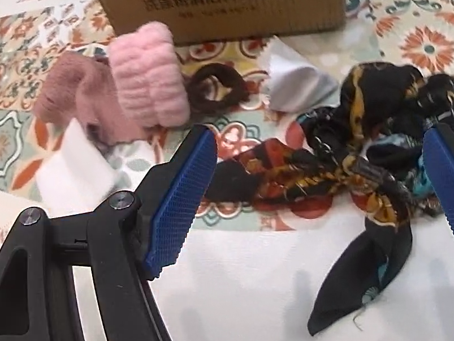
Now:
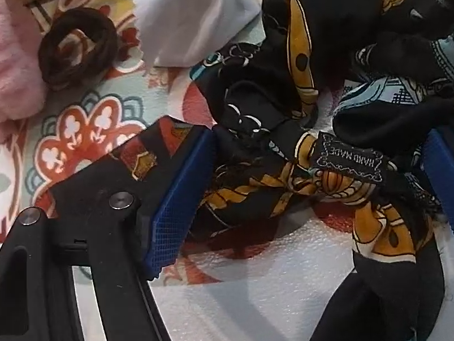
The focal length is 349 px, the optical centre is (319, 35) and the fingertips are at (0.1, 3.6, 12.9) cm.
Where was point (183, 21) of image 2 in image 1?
[293, 87]
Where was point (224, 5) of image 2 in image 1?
[319, 82]
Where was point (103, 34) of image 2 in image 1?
[234, 83]
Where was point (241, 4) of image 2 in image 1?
[327, 81]
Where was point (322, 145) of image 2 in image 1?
[356, 162]
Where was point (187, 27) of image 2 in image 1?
[295, 91]
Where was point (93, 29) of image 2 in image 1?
[226, 78]
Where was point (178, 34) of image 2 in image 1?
[289, 94]
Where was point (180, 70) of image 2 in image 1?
[285, 113]
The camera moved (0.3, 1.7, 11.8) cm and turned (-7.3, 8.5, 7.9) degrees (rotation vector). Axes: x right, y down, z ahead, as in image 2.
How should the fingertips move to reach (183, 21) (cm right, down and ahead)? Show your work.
Match in image 1: (293, 87)
Lens distortion: too large to triangulate
Depth ≈ 14.0 cm
Right of the camera ≈ -5.8 cm
Down from the camera ≈ -0.6 cm
From the fingertips = (right, down, depth) - fingertips = (-5.8, -0.6, 14.0) - (0.1, 3.6, 12.9) = (-5.9, -4.2, 1.1) cm
Between the fingers? no
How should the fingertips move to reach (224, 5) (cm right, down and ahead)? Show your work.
Match in image 1: (319, 82)
Lens distortion: small
With the camera's turn undone = (319, 82) rotated by (7.3, -8.5, -7.9) degrees = (271, 41)
Parallax in x = 271 - 224 = 47 px
Pixels from centre = 271 - 319 = -48 px
Depth = (focal length × move right - pixels from centre × move ahead) / parallax = (349 × 0.3 - (-48) × 11.8) / 47 = (104.7 - (-566.4)) / 47 = 671.1 / 47 = 14.3 cm
Right of the camera = (x - centre x) × depth / focal length = (224 - 319) × 14.3 / 349 = -3.9 cm
Down from the camera = (y - centre y) × depth / focal length = (5 - 35) × 14.3 / 349 = -1.2 cm
From the fingertips = (right, down, depth) - fingertips = (-3.9, -1.2, 14.3) - (0.1, 3.6, 12.9) = (-4.0, -4.8, 1.4) cm
Between the fingers? no
